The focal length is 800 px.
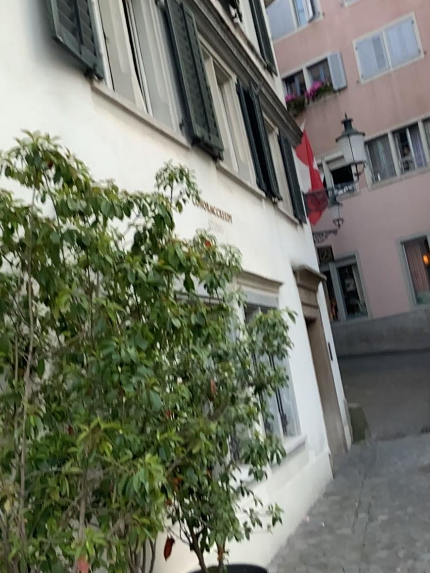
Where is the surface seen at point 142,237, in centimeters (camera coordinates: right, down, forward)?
(-27, -19, 300)

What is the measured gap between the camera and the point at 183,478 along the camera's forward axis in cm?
328

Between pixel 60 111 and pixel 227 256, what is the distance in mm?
1685

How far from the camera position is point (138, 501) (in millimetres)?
2598

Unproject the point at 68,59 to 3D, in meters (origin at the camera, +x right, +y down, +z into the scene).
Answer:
(-0.87, -1.34, 4.66)

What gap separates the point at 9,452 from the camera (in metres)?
2.85

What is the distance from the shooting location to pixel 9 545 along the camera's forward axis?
268 centimetres

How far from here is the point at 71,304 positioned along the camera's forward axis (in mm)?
2713

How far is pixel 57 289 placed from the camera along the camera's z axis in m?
2.71

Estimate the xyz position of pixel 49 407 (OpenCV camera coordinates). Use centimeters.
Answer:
(-57, 42, 279)

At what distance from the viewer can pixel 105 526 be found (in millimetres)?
2646

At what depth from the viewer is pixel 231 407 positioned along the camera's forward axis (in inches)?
141

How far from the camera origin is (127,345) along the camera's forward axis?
2.72 meters
